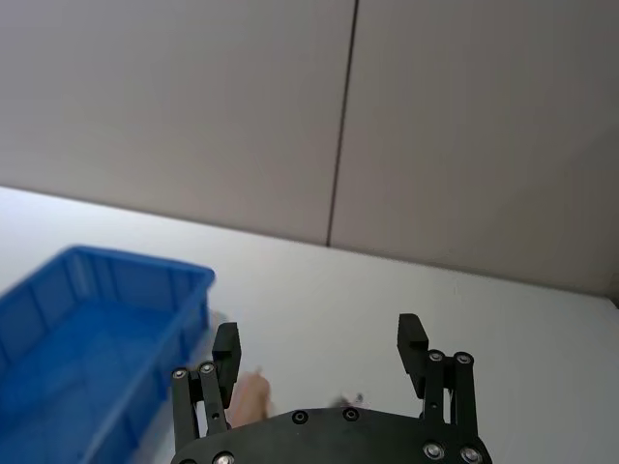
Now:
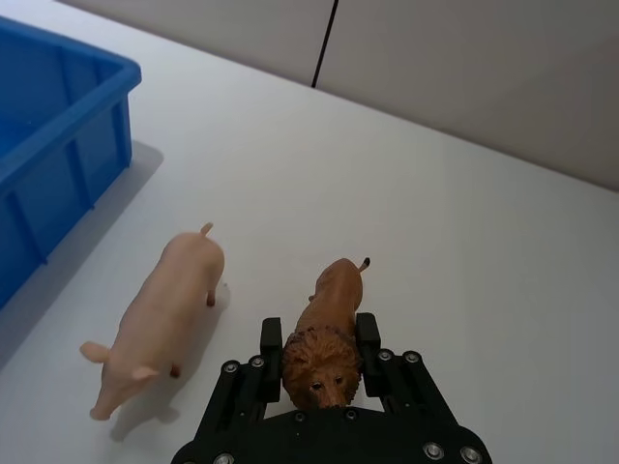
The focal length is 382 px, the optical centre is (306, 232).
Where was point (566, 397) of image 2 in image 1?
out of view
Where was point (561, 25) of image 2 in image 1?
[490, 188]
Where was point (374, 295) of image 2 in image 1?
[375, 404]
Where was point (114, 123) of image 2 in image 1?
[200, 307]
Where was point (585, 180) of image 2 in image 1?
[557, 287]
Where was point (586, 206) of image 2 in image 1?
[555, 311]
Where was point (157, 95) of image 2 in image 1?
[221, 273]
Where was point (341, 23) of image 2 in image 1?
[340, 205]
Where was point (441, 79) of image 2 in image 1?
[419, 230]
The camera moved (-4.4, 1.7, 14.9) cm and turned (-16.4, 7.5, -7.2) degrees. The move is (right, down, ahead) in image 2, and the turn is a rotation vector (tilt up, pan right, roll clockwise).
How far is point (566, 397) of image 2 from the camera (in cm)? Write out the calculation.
In image 1: out of view, so can't triangulate
Depth ≈ 23.4 cm
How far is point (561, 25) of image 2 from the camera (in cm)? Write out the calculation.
In image 1: (490, 188)
Lens distortion: small
Without the rotation = (490, 188) rotated by (16.4, -7.5, 7.2) degrees = (452, 98)
Shift in x = 452 - 561 = -109 px
Pixels from centre = 452 - 306 = 146 px
Depth = (focal length × move right - pixels from centre × move ahead) / shift = (382 × (-4.4) - 146 × 14.9) / (-109) = (-1680.8 - 2175.4) / (-109) = -3856.2 / (-109) = 35.4 cm
